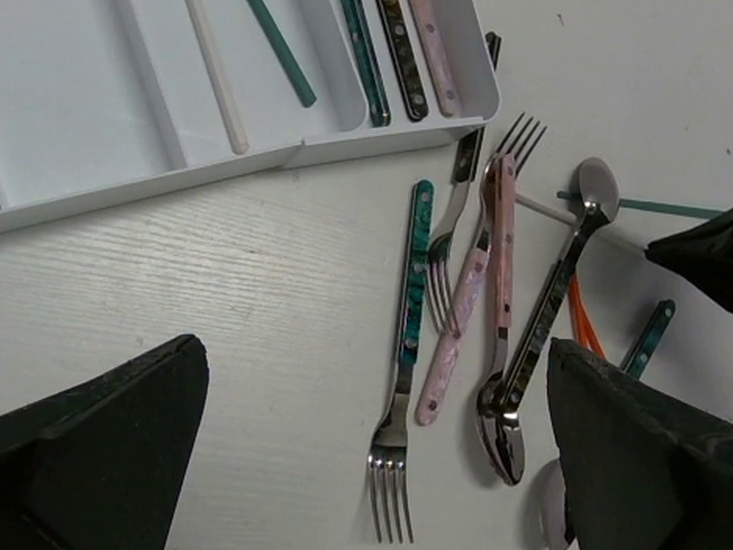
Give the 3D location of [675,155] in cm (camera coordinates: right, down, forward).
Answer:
(25.9, -10.0, 50.0)

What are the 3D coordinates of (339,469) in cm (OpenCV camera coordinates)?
(-1.5, 10.9, 34.2)

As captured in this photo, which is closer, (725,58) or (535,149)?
(535,149)

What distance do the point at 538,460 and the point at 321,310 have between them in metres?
0.179

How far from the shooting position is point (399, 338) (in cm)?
36.2

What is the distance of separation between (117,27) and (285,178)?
0.115m

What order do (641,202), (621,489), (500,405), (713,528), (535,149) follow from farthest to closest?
(641,202) > (535,149) > (500,405) > (621,489) > (713,528)

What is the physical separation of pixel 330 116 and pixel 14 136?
16.3cm

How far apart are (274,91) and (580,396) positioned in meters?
0.284

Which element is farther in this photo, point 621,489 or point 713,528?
point 621,489

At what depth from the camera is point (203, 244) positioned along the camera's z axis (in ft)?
1.080

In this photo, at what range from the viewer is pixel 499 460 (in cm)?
36.7

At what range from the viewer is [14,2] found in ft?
1.001

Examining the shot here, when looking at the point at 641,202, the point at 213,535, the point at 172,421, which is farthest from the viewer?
the point at 641,202

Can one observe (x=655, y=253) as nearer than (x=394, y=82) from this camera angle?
No

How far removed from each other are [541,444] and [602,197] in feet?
0.604

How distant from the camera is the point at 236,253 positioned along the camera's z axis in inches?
13.22

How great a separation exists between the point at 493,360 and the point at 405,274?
8.2cm

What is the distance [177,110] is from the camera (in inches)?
12.94

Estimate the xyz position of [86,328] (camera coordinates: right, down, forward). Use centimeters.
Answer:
(-13.5, 2.6, 30.1)

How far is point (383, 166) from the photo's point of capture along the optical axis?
0.381 meters

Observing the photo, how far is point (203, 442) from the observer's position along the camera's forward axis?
31.5cm

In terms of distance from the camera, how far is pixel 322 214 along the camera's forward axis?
360mm
